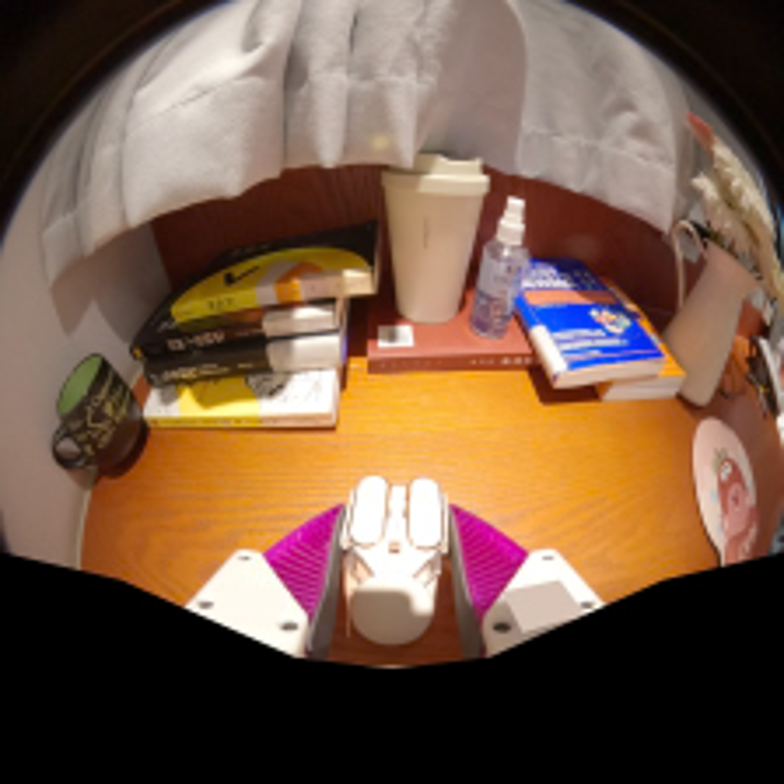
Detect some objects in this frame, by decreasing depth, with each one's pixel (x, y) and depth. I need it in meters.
red book: [397, 344], 0.281 m
blue book: [579, 330], 0.254 m
yellow and black book: [337, 264], 0.244 m
clear spray bottle: [502, 264], 0.227 m

